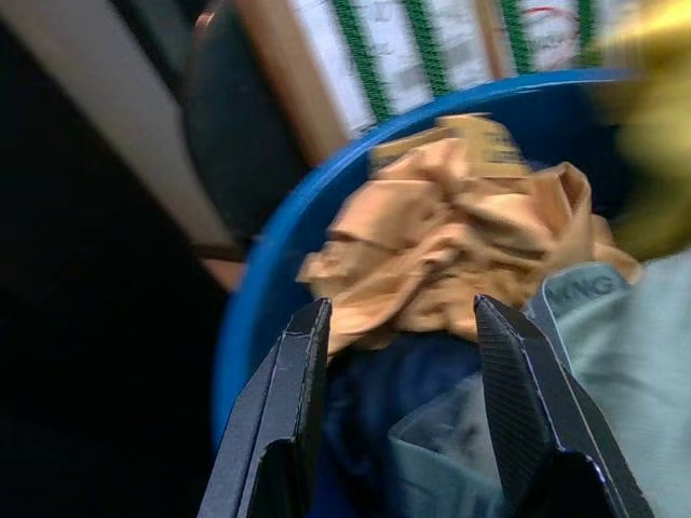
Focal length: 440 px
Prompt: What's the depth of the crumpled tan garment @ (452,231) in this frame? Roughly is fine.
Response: 24 centimeters

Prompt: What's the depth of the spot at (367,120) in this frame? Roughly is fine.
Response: 36 centimeters

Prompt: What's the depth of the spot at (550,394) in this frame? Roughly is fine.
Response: 7 centimeters

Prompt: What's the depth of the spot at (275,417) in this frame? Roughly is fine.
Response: 7 centimeters

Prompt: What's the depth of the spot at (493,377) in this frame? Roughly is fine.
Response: 9 centimeters

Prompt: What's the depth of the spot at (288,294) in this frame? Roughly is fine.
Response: 26 centimeters

